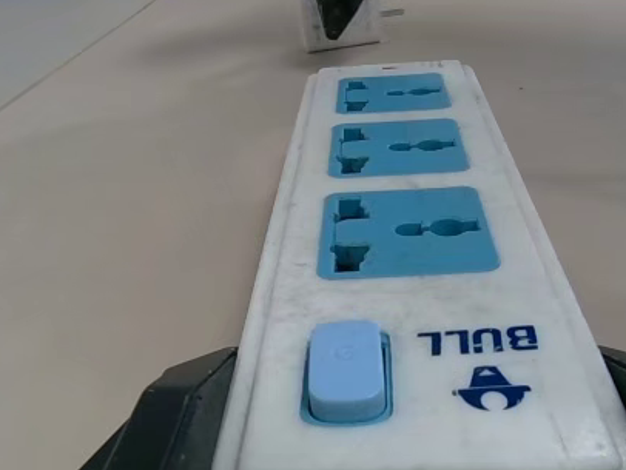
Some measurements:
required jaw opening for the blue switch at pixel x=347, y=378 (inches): 0.4
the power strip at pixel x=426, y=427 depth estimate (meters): 0.077
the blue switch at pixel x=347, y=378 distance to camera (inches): 3.2
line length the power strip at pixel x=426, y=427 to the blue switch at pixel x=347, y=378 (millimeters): 12
